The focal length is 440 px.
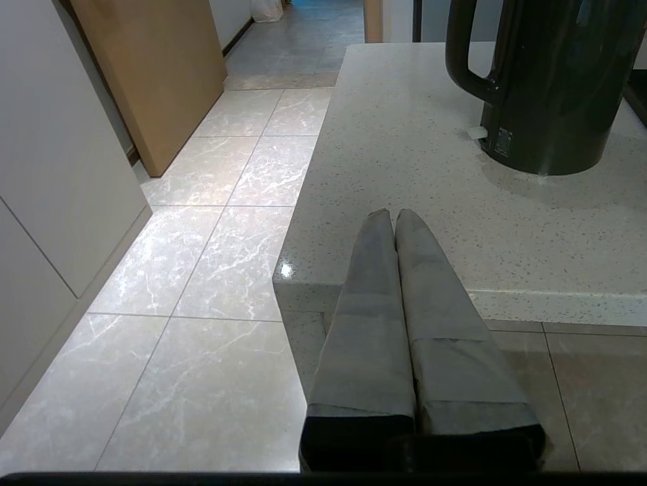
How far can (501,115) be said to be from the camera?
38.0cm

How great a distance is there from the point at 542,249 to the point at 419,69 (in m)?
0.340

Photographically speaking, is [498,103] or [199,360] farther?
[199,360]

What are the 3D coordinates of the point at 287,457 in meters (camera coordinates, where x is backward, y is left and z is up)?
(-0.934, 0.076, -0.459)

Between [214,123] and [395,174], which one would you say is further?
[214,123]

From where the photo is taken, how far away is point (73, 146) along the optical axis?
1309 mm

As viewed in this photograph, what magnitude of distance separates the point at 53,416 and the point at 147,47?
52.79 inches

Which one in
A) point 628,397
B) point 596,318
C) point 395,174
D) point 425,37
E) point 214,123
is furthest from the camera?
point 214,123

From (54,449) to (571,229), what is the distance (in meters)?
1.162

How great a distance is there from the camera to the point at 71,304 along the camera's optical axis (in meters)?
1.293

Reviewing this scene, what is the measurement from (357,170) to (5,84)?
1094 millimetres

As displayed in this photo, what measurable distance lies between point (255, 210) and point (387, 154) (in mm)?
1136

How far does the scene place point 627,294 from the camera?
0.288 m

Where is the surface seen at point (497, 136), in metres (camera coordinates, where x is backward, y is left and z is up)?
(-0.396, -0.162, 0.098)

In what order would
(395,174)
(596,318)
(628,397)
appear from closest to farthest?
1. (596,318)
2. (395,174)
3. (628,397)

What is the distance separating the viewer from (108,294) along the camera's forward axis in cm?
135.4

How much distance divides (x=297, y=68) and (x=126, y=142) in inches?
42.87

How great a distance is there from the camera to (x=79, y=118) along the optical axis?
4.364 feet

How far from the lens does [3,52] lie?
3.623 ft

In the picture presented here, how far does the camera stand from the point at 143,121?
67.51 inches

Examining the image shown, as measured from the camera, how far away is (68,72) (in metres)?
1.292

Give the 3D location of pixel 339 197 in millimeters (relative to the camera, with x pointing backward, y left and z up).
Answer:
(-406, -15, 42)

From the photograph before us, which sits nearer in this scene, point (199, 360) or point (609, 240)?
point (609, 240)
